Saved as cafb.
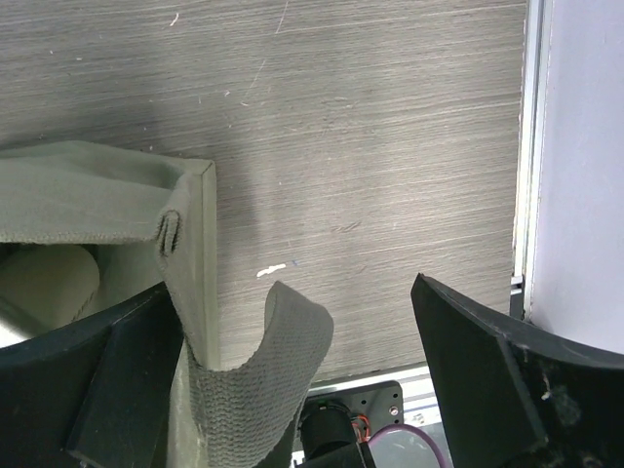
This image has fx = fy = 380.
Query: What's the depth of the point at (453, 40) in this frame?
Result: Close to 36.6 cm.
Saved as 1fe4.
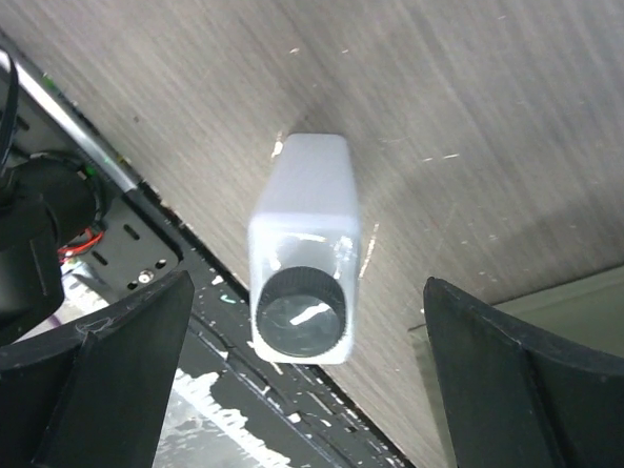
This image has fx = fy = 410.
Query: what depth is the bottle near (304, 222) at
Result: Depth: 15.6 cm.
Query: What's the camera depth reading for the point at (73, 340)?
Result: The camera is 8.5 cm from the point at (73, 340).
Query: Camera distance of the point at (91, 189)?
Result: Around 31.2 cm.
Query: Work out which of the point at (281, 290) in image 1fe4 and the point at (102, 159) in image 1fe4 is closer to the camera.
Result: The point at (281, 290) in image 1fe4 is in front.
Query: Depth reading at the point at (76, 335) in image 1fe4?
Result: Roughly 8.8 cm from the viewpoint.
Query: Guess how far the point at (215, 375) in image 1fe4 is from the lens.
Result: Around 40.1 cm.
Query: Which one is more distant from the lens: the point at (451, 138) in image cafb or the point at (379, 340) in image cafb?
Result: The more distant is the point at (379, 340) in image cafb.
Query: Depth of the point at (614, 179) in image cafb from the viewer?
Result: The point at (614, 179) in image cafb sits about 36.7 cm away.
